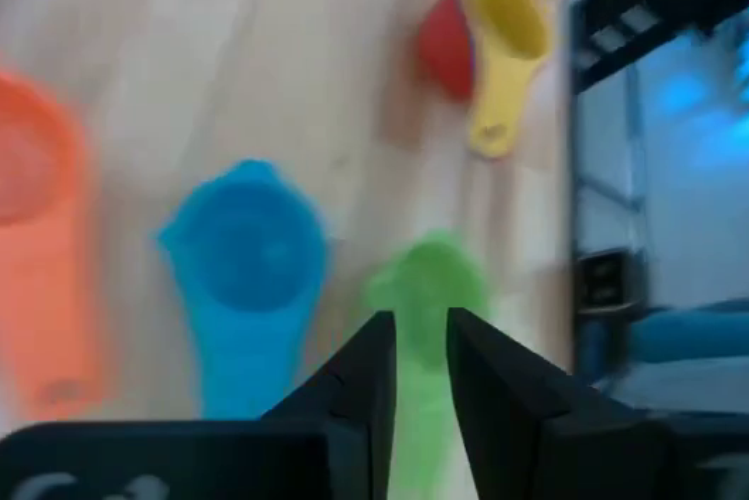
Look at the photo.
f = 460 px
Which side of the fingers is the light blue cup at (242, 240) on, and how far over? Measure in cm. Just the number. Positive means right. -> -7.7
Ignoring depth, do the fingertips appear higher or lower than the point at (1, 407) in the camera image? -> higher
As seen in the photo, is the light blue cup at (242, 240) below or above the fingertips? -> above
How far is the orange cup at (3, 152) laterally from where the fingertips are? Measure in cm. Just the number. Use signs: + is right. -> -16.2
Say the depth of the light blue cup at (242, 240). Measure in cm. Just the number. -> 22.6
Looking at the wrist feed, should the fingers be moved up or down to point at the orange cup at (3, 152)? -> up
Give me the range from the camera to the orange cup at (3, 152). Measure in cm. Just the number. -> 18.3
